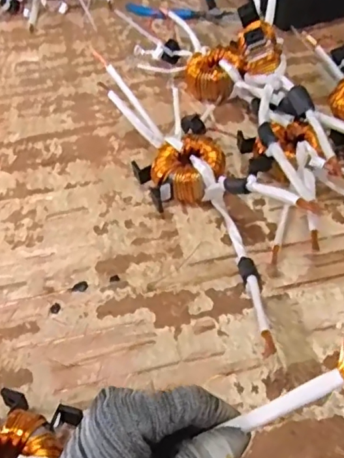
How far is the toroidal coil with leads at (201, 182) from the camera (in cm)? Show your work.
Edge pixels: (94, 52), (273, 353)
Actual span ≈ 34.1 cm
Span in the image = sqrt((273 - 94)^2 + (353 - 52)^2) = 350 px
Focal length ≈ 510 px
Distance from the camera = focal length * actual span / span in the image = 510 * 34.1 / 350 = 49.7 cm
